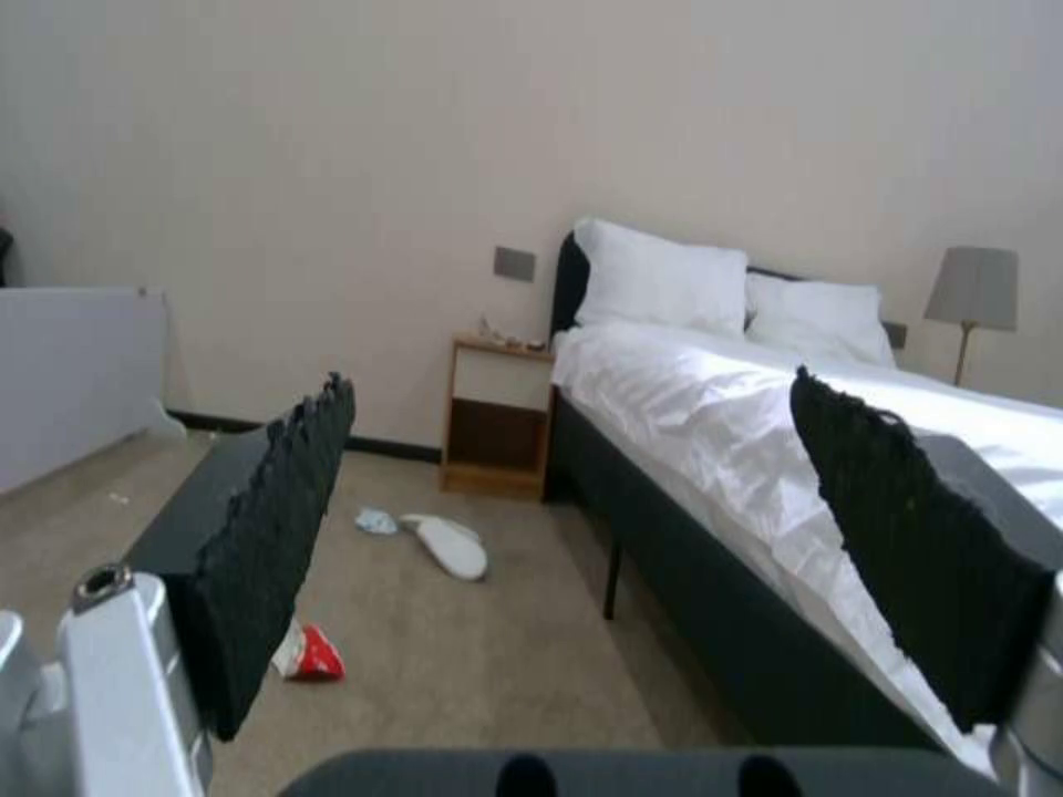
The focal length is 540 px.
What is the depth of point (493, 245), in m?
2.249
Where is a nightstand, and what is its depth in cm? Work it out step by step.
Location: (499, 396)
Opposite edges: (447, 412), (549, 422)
Span in the image = sqrt((549 - 447)^2 + (422 - 412)^2) = 102 px
Actual span ≈ 39.7 cm
Distance from the camera = focal length * actual span / span in the image = 540 * 39.7 / 102 = 210.2 cm
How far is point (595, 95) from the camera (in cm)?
220.4
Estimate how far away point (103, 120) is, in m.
1.938
